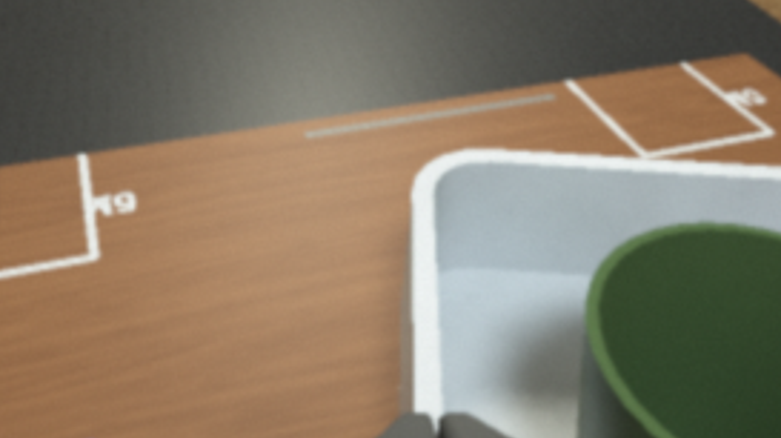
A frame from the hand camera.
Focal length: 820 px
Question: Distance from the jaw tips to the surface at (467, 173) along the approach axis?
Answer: 14.4 cm

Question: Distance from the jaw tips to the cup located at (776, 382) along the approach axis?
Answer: 6.6 cm

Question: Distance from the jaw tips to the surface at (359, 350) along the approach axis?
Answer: 12.8 cm

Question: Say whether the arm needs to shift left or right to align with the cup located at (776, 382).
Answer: right

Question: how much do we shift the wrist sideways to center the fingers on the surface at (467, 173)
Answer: right 3.1 cm

